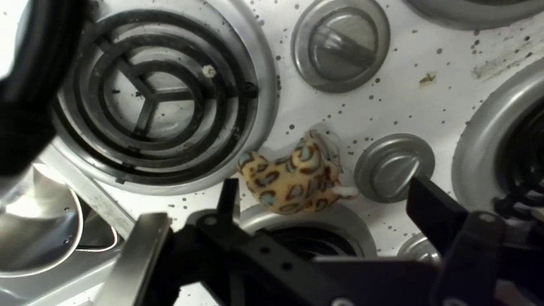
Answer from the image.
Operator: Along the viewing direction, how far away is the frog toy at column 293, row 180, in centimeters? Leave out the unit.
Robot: 15.6
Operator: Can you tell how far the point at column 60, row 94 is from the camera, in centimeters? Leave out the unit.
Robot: 16.1
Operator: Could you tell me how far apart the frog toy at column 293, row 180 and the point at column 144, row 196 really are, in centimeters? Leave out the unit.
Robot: 10.6
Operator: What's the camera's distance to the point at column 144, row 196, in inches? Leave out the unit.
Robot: 8.0
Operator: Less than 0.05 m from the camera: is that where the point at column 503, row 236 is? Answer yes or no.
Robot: No
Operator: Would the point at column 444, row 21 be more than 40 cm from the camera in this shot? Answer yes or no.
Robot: No
